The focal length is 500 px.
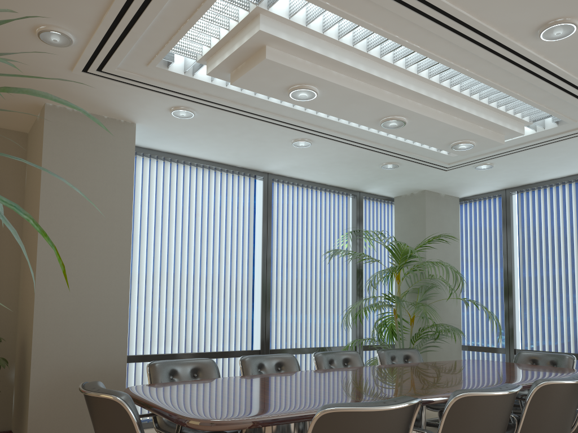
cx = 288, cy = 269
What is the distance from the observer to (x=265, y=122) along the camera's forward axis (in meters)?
4.66

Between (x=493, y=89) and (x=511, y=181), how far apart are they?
9.77 feet

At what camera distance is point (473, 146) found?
4663 millimetres

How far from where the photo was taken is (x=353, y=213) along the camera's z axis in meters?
7.34

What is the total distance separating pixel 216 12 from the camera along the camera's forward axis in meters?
2.98

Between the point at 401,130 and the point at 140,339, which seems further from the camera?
the point at 140,339

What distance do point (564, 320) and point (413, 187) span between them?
104 inches

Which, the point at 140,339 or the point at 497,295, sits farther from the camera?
the point at 497,295

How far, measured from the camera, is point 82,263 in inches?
173

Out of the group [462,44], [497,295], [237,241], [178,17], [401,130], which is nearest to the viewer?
[178,17]

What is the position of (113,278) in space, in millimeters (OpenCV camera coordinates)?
(-1602, 86, 4549)

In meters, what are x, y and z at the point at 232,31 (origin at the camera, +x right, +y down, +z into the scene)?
(-0.36, -1.52, 3.17)

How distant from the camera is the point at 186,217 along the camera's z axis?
5.83m

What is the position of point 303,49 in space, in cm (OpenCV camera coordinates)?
(9, -141, 319)

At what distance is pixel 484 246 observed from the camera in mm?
7490

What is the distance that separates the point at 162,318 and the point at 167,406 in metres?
3.00

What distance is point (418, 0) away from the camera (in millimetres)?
2821

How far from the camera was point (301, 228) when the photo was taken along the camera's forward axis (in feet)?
22.5

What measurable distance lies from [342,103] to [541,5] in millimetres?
1425

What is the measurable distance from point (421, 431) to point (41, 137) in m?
3.89

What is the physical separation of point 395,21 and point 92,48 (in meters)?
2.00

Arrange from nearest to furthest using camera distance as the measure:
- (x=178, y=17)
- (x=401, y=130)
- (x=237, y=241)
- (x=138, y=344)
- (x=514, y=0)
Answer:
(x=514, y=0)
(x=178, y=17)
(x=401, y=130)
(x=138, y=344)
(x=237, y=241)

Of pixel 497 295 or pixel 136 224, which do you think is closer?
pixel 136 224
